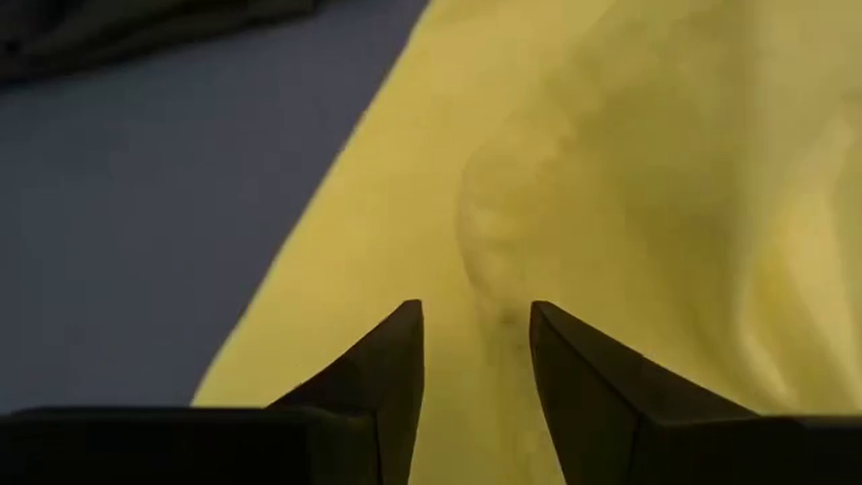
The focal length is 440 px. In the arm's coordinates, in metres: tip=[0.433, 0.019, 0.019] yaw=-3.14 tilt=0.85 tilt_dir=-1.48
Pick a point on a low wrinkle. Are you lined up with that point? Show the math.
Low wrinkle: at (486, 256)
Where the gripper would land if lowered straight down: (475, 343)
Offset right in the picture ≈ 0.005 m
Offset up in the picture ≈ 0.028 m
Picture right, in the arm's axes = (cos(yaw), sin(yaw)) = (cos(-3.14), sin(-3.14)) = (-1.000, -0.002)
Picture up, in the arm's axes = (-sin(yaw), cos(yaw)) = (0.002, -1.000)
Move = offset right · picture right + offset up · picture up = 0.005 · (-1.000, -0.002) + 0.028 · (0.002, -1.000) = (-0.005, -0.028) m
New position = tip + move = (0.433, 0.019) + (-0.005, -0.028) = (0.428, -0.009) m
Distance to move = √((-0.005)² + (-0.028)²) = 0.028 m
Lined up (within 0.02 m)? 0.028 ≥ 0.02, so no
